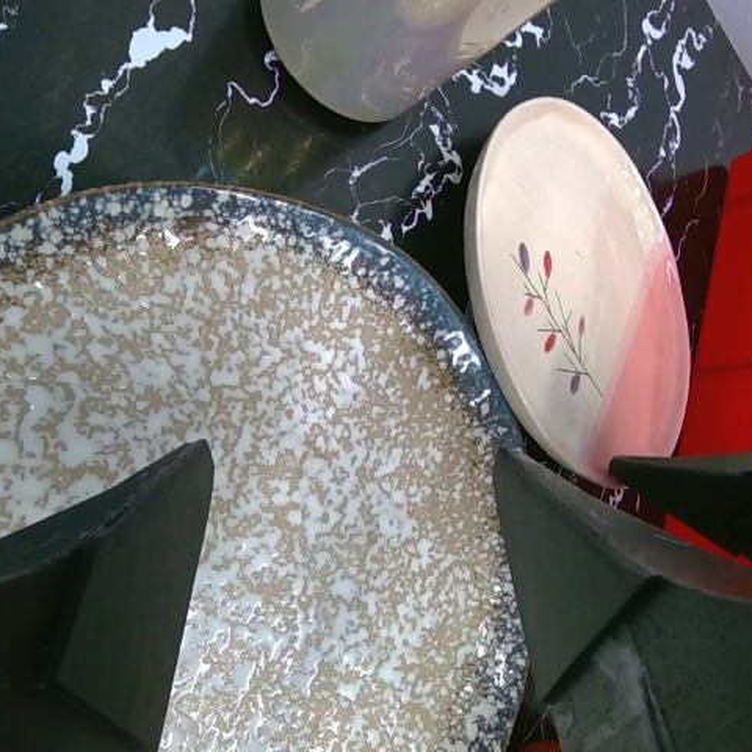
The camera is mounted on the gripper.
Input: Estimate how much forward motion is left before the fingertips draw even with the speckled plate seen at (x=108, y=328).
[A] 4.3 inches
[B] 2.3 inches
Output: [B] 2.3 inches
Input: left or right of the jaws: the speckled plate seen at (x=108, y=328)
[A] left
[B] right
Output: [A] left
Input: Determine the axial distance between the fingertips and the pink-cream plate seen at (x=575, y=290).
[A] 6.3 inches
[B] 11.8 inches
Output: [A] 6.3 inches
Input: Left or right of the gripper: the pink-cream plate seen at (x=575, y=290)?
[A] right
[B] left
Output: [A] right
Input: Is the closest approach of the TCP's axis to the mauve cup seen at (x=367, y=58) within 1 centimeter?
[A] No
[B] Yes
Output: [A] No
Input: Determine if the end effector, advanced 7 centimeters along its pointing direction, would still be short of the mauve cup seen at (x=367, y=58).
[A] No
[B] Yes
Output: [B] Yes
